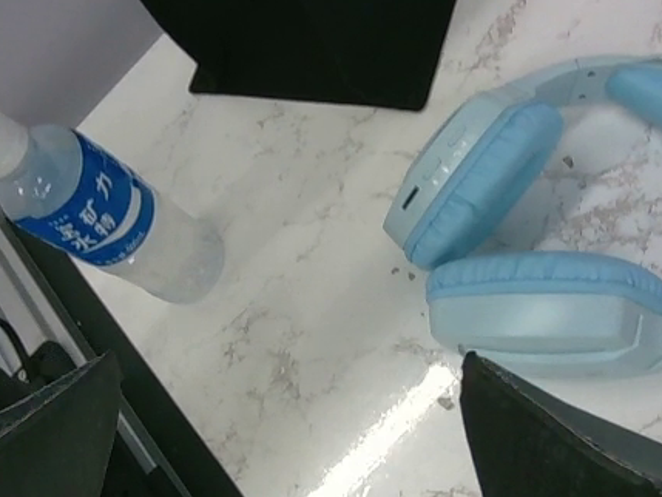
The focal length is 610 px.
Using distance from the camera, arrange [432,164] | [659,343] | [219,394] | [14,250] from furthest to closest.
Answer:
1. [14,250]
2. [219,394]
3. [432,164]
4. [659,343]

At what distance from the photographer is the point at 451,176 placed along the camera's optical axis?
32.7 cm

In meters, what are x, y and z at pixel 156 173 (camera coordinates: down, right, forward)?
(-0.064, -0.149, 0.512)

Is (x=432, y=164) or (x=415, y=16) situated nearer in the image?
(x=432, y=164)

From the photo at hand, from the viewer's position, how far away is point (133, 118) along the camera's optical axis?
1.784ft

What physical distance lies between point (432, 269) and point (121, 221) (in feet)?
0.596

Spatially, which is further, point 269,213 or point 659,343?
point 269,213

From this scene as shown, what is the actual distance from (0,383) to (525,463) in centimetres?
33.1

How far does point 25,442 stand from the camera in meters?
0.093

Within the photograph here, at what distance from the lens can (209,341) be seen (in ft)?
1.442

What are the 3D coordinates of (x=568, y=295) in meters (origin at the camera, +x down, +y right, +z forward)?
(0.022, 0.108, 0.280)

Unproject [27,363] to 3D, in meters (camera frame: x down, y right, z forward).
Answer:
(0.094, -0.249, 0.473)

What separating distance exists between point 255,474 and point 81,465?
0.297m

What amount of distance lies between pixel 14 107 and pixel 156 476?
1.248 ft

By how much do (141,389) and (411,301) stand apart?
0.710ft

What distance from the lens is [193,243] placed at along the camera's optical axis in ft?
1.383

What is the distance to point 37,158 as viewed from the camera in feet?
0.999

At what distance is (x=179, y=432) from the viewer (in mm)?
425

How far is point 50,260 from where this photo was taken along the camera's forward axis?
52.9cm

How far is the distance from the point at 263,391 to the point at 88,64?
14.89 inches

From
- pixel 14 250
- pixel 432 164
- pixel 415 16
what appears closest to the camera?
pixel 432 164

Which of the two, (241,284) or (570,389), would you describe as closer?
(570,389)

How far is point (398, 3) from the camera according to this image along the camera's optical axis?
44.0 centimetres
